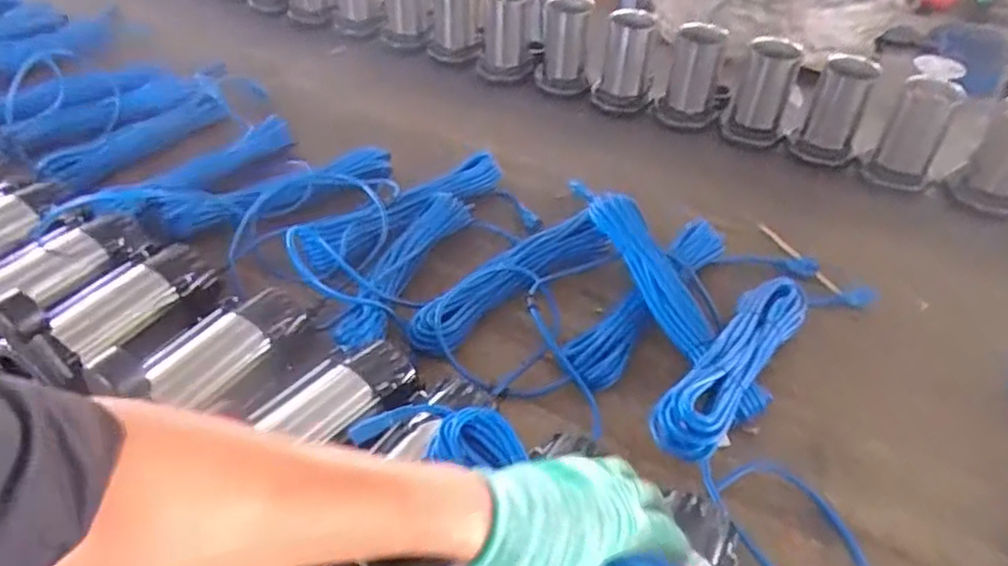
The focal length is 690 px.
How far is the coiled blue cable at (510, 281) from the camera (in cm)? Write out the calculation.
Edge pixels: (411, 343), (597, 226)
Actual size ≈ 29.6 cm
Size in pixels = √((597 − 411)² + (343 − 226)²) = 220 px
Distance = focal length × actual size ÷ size in pixels = 690 × 29.6 ÷ 220 = 92.8 cm
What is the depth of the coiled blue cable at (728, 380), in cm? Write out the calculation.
Edge pixels: (798, 284), (665, 451)
Actual size ≈ 24.5 cm
Size in pixels = √((798 − 665)² + (451 − 284)²) = 213 px
Distance = focal length × actual size ÷ size in pixels = 690 × 24.5 ÷ 213 = 79.4 cm
